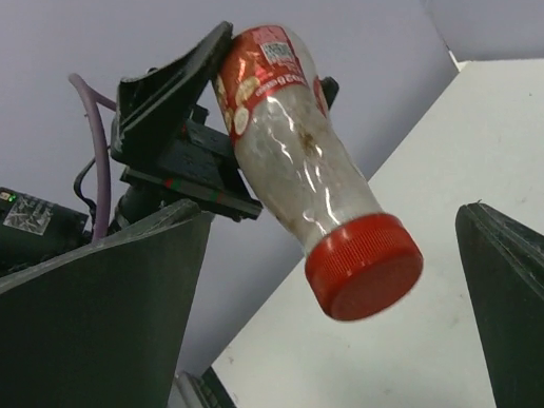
Which border of the image, right or left, is nearer to the red cap seen at (364, 260)?

Right.

In image terms, which way, right or left, should the gripper shift to go from the red cap seen at (364, 260) over to the label seen at (264, 70)?

Left.

